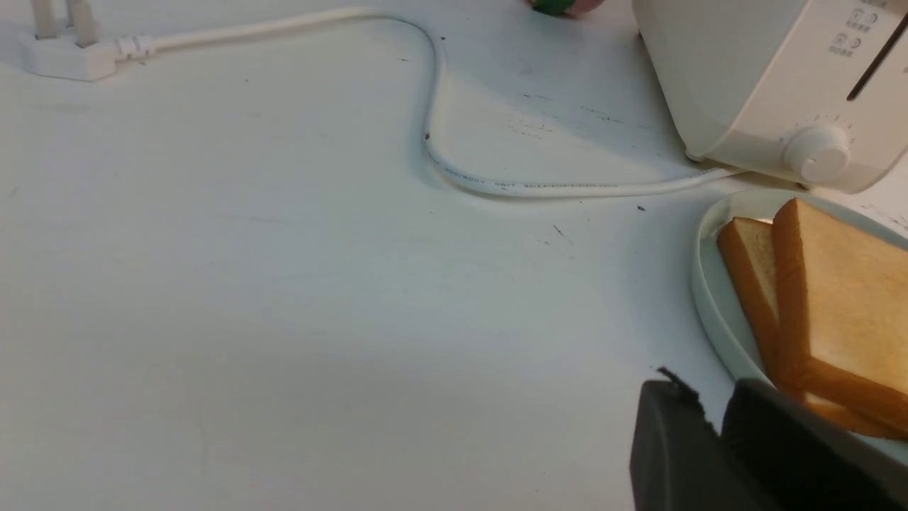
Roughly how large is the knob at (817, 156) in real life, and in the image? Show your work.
Actual span ~ 3.2 cm
Endpoints: (817, 125), (817, 183)
Span in pixels = 183 - 125 = 58 px
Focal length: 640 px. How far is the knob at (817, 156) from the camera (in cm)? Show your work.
Depth = focal length * actual span / span in pixels = 640 * 3.2 / 58 = 35.3 cm
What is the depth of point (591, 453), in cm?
22.8
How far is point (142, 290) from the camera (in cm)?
21.4
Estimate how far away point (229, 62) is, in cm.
31.9
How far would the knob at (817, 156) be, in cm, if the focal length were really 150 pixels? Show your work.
Depth = focal length * actual span / span in pixels = 150 * 3.2 / 58 = 8.3 cm
